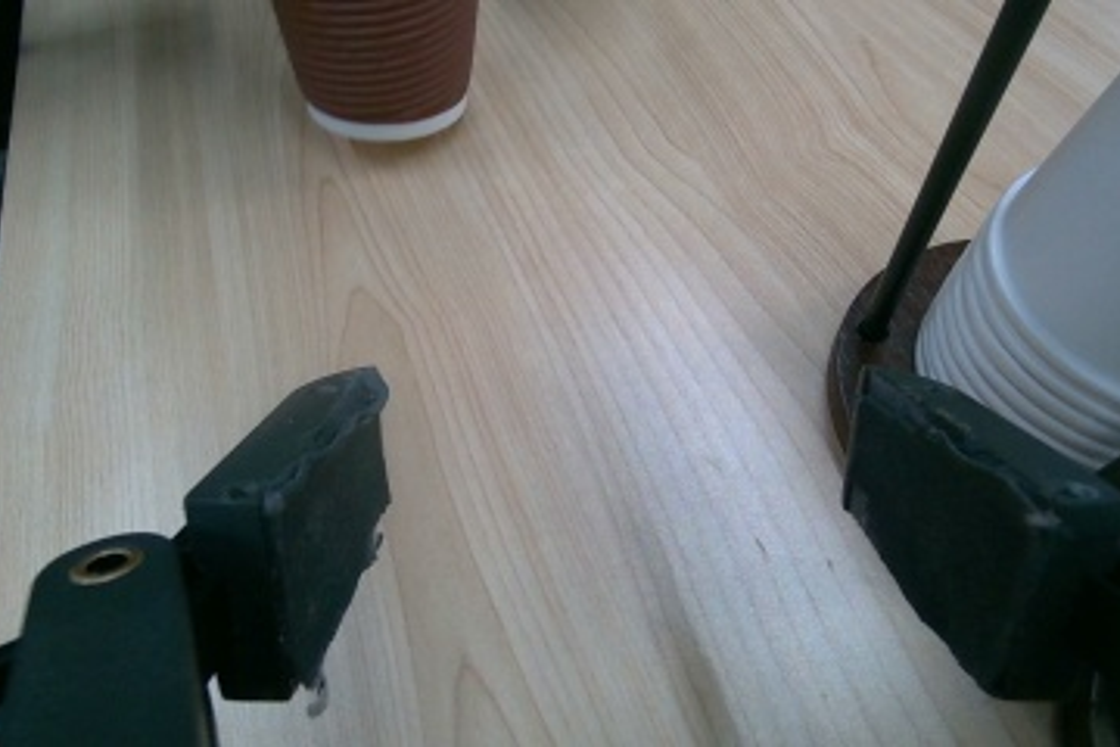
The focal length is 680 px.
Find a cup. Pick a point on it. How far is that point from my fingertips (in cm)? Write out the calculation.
Where the fingertips would meet: pixel (614, 412), depth ≈ 11.2 cm
Cup: pixel (378, 51), depth ≈ 21.9 cm
Ahead = object depth - fingertip depth = 21.9 - 11.2 = 10.7 cm
Right of the fingertips ≈ -6.8 cm
Down from the fingertips ≈ -11.1 cm
Total distance = sqrt(ahead^2 + right^2 + down^2) = sqrt(10.7^2 + (-6.8)^2 + (-11.1)^2) = 16.9 cm
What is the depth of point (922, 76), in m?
0.264
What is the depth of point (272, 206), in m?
0.253
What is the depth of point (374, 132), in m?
0.244
